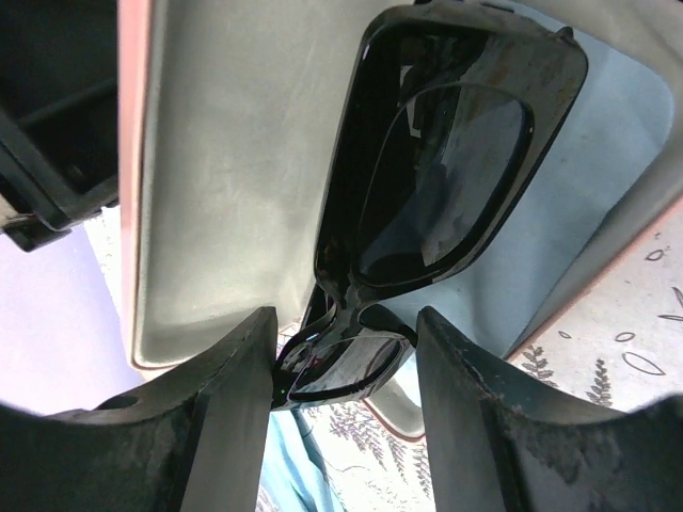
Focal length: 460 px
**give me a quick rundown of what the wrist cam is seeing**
A pair of dark gripper fingers is at a pair of glossy black sunglasses, over an open case with a grey lining and pink edges. A light-blue cloth lies in the case, and the surface underneath is pale with a leaf print. There's also a lilac area on the left and a black object in the top left corner.

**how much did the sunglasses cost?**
Can't tell from the photo.

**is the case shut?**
No, the case is open.

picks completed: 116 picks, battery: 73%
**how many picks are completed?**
116 picks

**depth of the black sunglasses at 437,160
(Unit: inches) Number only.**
4.4

